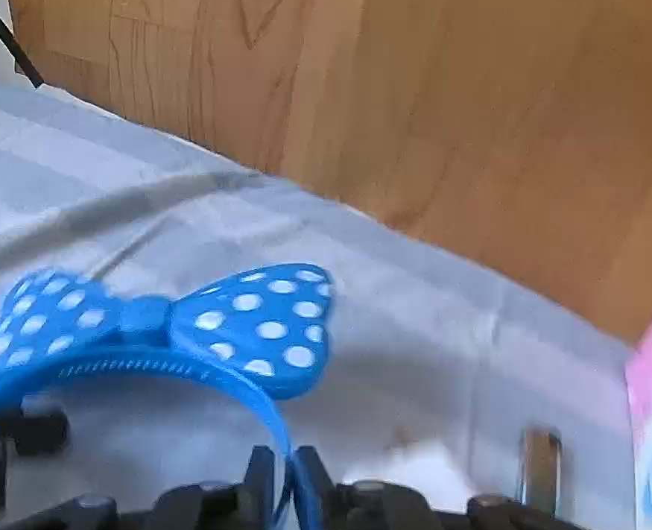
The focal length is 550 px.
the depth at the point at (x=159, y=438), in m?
0.207
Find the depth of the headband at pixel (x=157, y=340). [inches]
7.2
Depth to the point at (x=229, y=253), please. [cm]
32.8
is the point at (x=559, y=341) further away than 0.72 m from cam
no
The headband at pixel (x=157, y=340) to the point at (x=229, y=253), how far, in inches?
5.9
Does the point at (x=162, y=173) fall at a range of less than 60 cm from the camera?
yes
